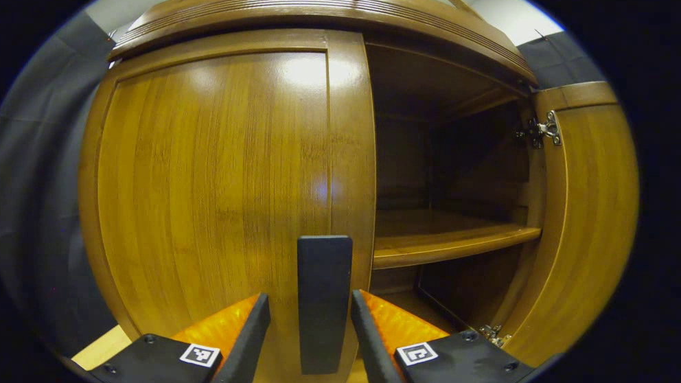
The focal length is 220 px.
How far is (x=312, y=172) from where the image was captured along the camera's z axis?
150 mm

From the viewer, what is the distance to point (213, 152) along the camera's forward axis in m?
0.132

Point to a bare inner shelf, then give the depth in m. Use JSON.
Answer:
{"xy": [445, 238], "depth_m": 0.225}

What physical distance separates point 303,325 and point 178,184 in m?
0.146

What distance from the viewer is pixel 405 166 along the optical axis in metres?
0.500

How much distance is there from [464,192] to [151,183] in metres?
0.488

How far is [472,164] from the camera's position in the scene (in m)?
0.374

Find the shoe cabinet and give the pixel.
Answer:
(315, 8)

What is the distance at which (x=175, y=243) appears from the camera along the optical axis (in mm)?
128

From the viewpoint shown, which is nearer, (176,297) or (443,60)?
(176,297)

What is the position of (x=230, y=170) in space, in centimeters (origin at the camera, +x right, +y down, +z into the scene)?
(-7.5, -1.7, 13.6)

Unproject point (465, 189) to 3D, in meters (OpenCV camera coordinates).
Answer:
(0.258, -0.007, 0.397)

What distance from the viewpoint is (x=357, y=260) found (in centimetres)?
15.6

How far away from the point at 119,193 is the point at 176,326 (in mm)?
152

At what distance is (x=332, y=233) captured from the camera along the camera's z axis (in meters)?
0.153

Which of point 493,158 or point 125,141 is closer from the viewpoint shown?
point 125,141

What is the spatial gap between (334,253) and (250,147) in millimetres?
98

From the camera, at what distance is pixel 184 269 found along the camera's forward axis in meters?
0.130
